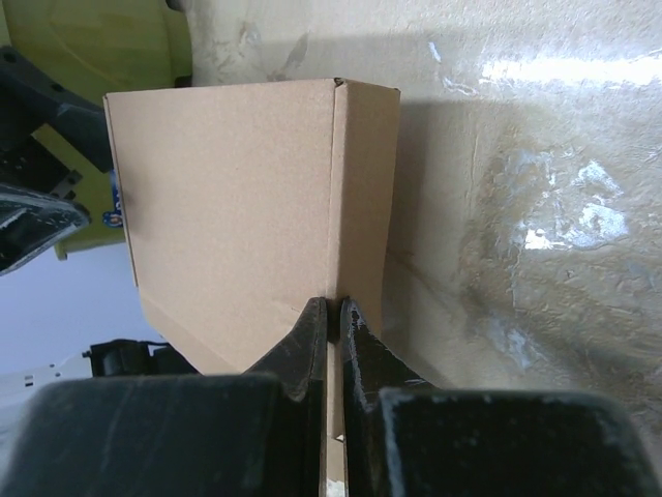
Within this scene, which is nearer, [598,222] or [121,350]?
[598,222]

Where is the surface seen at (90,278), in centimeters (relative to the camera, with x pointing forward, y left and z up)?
(78.5, 48.5, -4.5)

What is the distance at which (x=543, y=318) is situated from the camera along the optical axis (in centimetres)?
13.3

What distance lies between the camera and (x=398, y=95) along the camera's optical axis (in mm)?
139

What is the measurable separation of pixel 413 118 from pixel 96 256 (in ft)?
2.58

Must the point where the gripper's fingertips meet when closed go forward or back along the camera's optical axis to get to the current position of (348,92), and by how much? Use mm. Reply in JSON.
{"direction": "back", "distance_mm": 28}

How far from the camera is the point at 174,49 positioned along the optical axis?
0.43 m

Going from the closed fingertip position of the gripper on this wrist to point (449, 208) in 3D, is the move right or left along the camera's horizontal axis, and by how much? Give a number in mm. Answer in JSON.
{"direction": "right", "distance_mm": 45}

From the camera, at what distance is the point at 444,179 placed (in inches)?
6.34

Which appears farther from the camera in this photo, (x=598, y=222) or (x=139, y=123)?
(x=139, y=123)

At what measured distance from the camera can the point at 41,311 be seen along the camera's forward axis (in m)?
0.76

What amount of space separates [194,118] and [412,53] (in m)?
0.10

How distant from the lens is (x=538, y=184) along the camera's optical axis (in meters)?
0.13

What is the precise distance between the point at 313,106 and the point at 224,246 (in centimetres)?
8.5

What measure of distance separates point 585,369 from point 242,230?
13.5cm

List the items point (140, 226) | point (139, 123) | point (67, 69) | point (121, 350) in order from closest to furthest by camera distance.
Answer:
point (139, 123) → point (140, 226) → point (67, 69) → point (121, 350)

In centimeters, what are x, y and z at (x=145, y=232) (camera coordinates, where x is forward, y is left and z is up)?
(25.5, 12.2, 1.4)

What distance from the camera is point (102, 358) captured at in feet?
1.77

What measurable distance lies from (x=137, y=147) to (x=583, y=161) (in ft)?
0.74

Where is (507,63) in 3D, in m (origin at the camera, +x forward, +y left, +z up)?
(0.130, -0.054, 0.062)

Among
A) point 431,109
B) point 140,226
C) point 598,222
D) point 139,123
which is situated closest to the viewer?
point 598,222

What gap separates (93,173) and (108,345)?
23.4 cm

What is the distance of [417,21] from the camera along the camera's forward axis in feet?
0.52

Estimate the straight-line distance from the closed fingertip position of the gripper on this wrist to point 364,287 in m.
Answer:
0.01

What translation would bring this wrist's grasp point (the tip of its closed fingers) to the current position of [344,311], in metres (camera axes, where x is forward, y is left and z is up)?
(-0.024, -0.003, 0.001)

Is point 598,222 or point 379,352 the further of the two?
point 598,222

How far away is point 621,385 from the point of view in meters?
0.12
